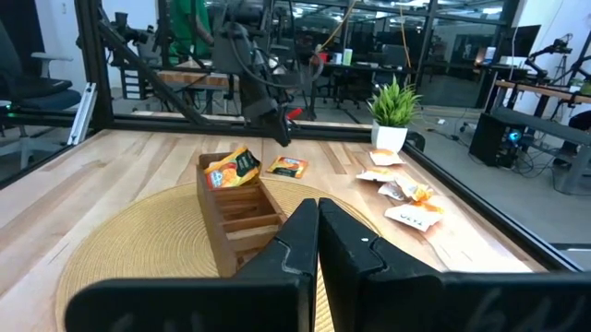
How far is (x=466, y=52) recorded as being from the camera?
3.921 meters

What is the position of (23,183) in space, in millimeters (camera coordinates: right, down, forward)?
(-398, 26, 436)

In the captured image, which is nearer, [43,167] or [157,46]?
[43,167]

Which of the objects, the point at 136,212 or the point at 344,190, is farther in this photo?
the point at 344,190

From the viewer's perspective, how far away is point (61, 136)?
2.209 ft

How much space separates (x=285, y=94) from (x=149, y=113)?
1.384 feet

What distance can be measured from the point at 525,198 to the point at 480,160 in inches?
33.54

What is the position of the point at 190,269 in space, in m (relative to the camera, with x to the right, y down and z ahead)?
(-0.105, 0.105, 0.302)

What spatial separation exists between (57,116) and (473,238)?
2.817 feet

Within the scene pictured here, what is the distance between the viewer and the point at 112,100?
68.7 centimetres

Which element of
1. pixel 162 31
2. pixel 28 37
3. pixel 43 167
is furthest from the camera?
pixel 28 37

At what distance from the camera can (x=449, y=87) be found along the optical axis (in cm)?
411.0

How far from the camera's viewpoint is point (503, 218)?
42.9 cm

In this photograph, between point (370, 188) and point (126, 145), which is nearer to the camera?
point (370, 188)

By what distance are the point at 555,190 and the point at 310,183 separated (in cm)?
300.1

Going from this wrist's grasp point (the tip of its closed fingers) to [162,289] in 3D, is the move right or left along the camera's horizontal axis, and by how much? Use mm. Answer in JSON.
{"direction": "left", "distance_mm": 25}

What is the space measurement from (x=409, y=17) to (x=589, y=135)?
219.8 centimetres

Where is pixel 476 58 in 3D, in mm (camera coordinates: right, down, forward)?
(2165, -1280, 3528)

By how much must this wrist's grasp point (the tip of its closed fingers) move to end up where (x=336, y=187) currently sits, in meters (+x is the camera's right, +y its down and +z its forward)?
(0.060, 0.017, 0.397)

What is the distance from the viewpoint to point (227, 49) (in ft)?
1.460

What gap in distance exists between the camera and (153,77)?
70.0 centimetres

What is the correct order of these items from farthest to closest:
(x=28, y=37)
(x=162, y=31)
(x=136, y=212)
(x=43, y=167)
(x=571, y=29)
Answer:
(x=571, y=29) > (x=28, y=37) > (x=162, y=31) > (x=43, y=167) > (x=136, y=212)

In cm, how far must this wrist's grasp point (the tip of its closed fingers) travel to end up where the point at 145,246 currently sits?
29.0

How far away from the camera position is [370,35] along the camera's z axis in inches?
147.83

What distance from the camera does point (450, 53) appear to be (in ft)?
13.046

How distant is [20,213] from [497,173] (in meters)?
3.283

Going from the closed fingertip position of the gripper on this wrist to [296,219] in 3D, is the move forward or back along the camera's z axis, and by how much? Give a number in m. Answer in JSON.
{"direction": "back", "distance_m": 0.023}
